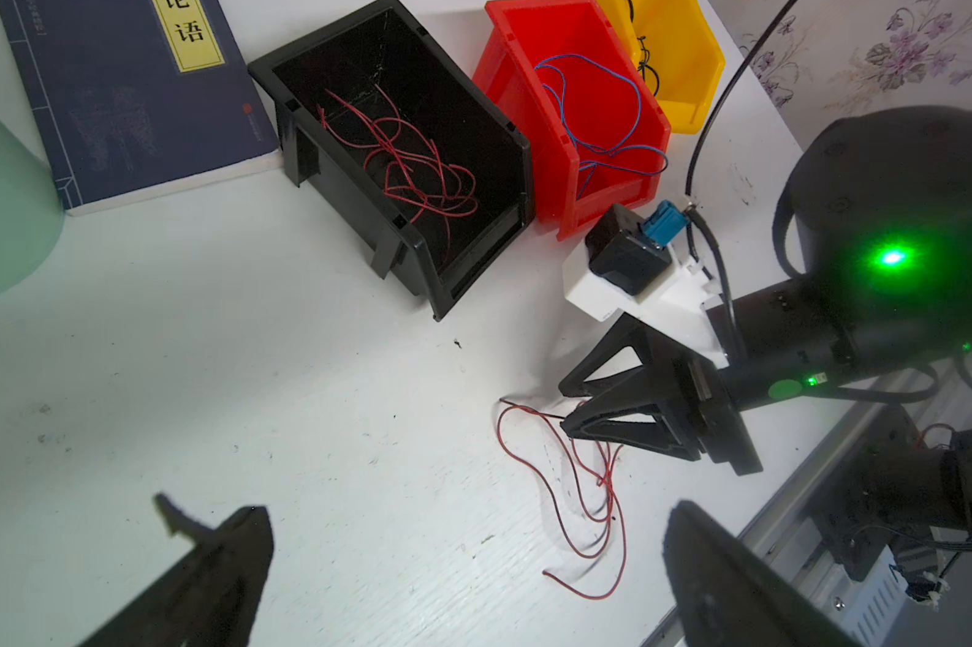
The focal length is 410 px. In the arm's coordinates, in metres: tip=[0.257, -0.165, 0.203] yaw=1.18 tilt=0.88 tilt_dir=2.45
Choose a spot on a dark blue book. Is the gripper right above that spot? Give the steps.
Dark blue book: at (152, 122)
Going straight down, the gripper lands at: (368, 479)
Offset right in the picture ≈ -0.162 m
Offset up in the picture ≈ 0.211 m
Picture right, in the arm's axes = (cos(yaw), sin(yaw)) = (cos(1.18), sin(1.18)) = (0.381, 0.925)
Picture up, in the arm's axes = (-sin(yaw), cos(yaw)) = (-0.925, 0.381)
Move = offset right * picture right + offset up * picture up = -0.162 * (0.381, 0.925) + 0.211 * (-0.925, 0.381) = (-0.257, -0.069) m
Target = tip + move = (0.257, -0.165) + (-0.257, -0.069) = (0.000, -0.234) m
Length of the move = sqrt((-0.257)^2 + (-0.069)^2) = 0.266 m
Lined up (within 0.02 m)? 0.266 >= 0.02, so no
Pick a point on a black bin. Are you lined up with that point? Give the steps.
Black bin: at (376, 48)
Going straight down, the gripper lands at: (368, 479)
Offset right in the picture ≈ -0.022 m
Offset up in the picture ≈ 0.283 m
Picture right, in the arm's axes = (cos(yaw), sin(yaw)) = (cos(1.18), sin(1.18)) = (0.381, 0.925)
Picture up, in the arm's axes = (-sin(yaw), cos(yaw)) = (-0.925, 0.381)
Move = offset right * picture right + offset up * picture up = -0.022 * (0.381, 0.925) + 0.283 * (-0.925, 0.381) = (-0.270, 0.087) m
Target = tip + move = (0.257, -0.165) + (-0.270, 0.087) = (-0.013, -0.078) m
Length of the move = sqrt((-0.270)^2 + 0.087^2) = 0.284 m
Lined up (within 0.02 m)? 0.284 >= 0.02, so no
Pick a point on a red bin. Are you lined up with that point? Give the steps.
Red bin: at (544, 27)
Going straight down, the gripper lands at: (368, 479)
Offset right in the picture ≈ 0.119 m
Offset up in the picture ≈ 0.349 m
Picture right, in the arm's axes = (cos(yaw), sin(yaw)) = (cos(1.18), sin(1.18)) = (0.381, 0.925)
Picture up, in the arm's axes = (-sin(yaw), cos(yaw)) = (-0.925, 0.381)
Move = offset right * picture right + offset up * picture up = 0.119 * (0.381, 0.925) + 0.349 * (-0.925, 0.381) = (-0.277, 0.243) m
Target = tip + move = (0.257, -0.165) + (-0.277, 0.243) = (-0.020, 0.078) m
Length of the move = sqrt((-0.277)^2 + 0.243^2) = 0.368 m
Lined up (within 0.02 m)? 0.368 >= 0.02, so no
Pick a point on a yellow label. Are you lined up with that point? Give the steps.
Yellow label: at (192, 43)
Going straight down, the gripper lands at: (368, 479)
Offset right in the picture ≈ -0.151 m
Offset up in the picture ≈ 0.280 m
Picture right, in the arm's axes = (cos(yaw), sin(yaw)) = (cos(1.18), sin(1.18)) = (0.381, 0.925)
Picture up, in the arm's axes = (-sin(yaw), cos(yaw)) = (-0.925, 0.381)
Move = offset right * picture right + offset up * picture up = -0.151 * (0.381, 0.925) + 0.280 * (-0.925, 0.381) = (-0.317, -0.033) m
Target = tip + move = (0.257, -0.165) + (-0.317, -0.033) = (-0.060, -0.198) m
Length of the move = sqrt((-0.317)^2 + (-0.033)^2) = 0.319 m
Lined up (within 0.02 m)? 0.319 >= 0.02, so no
